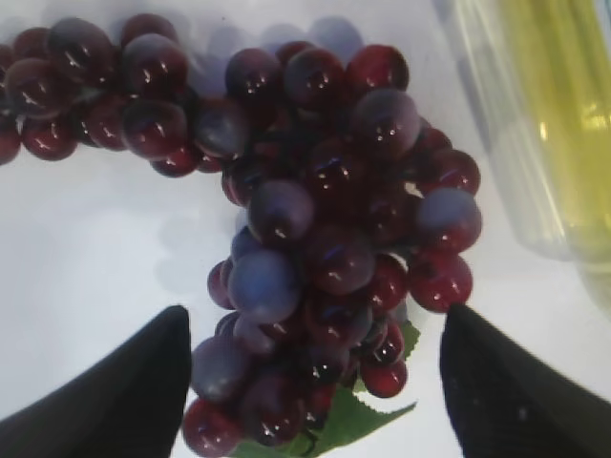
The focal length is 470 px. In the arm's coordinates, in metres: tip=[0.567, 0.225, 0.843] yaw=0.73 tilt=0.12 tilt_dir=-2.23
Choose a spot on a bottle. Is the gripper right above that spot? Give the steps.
Bottle: at (535, 125)
Where the gripper would land: (317, 322)
Error right in the picture ≈ 0.071 m
Error up in the picture ≈ 0.040 m
Picture right, in the arm's axes = (cos(yaw), sin(yaw)) = (cos(0.73), sin(0.73)) = (0.745, 0.667)
Picture up, in the arm's axes = (-sin(yaw), cos(yaw)) = (-0.667, 0.745)
Move = error right × picture right + error up × picture up = 0.071 × (0.745, 0.667) + 0.040 × (-0.667, 0.745) = (0.026, 0.077) m
Target = tip + move = (0.567, 0.225) + (0.026, 0.077) = (0.593, 0.302) m
Distance to move = √(0.026² + 0.077²) = 0.081 m
Lined up (within 0.02 m)? 0.081 ≥ 0.02, so no
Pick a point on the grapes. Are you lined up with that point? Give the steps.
Grapes: at (315, 230)
Where the gripper would land: (317, 322)
Error right in the picture ≈ -0.001 m
Error up in the picture ≈ 0.024 m
Picture right, in the arm's axes = (cos(yaw), sin(yaw)) = (cos(0.73), sin(0.73)) = (0.745, 0.667)
Picture up, in the arm's axes = (-sin(yaw), cos(yaw)) = (-0.667, 0.745)
Move = error right × picture right + error up × picture up = -0.001 × (0.745, 0.667) + 0.024 × (-0.667, 0.745) = (-0.017, 0.017) m
Target = tip + move = (0.567, 0.225) + (-0.017, 0.017) = (0.550, 0.242) m
Distance to move = √((-0.017)² + 0.017²) = 0.024 m
Lined up (within 0.02 m)? 0.024 ≥ 0.02, so no
